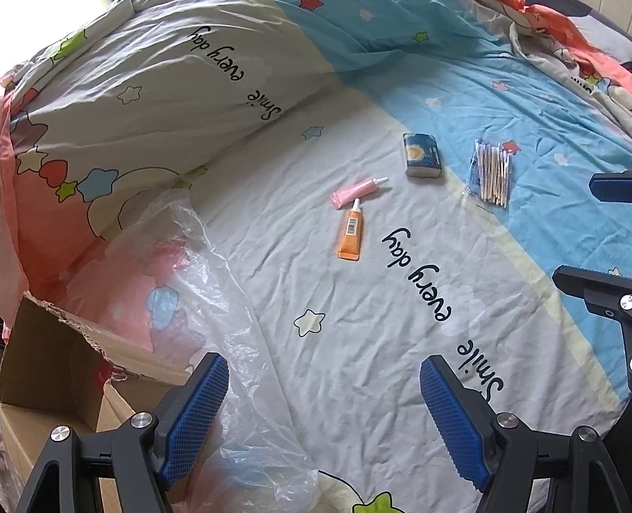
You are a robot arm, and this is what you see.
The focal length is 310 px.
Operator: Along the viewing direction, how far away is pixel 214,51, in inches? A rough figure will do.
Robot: 14 in
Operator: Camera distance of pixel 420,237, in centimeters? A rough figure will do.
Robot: 34 cm
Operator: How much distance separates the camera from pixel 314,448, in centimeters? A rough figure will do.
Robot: 26 cm
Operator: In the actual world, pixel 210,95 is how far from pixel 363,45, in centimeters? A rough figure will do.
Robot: 26 cm
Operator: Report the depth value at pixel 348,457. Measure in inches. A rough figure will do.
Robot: 10 in
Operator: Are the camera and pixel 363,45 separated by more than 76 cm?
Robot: No
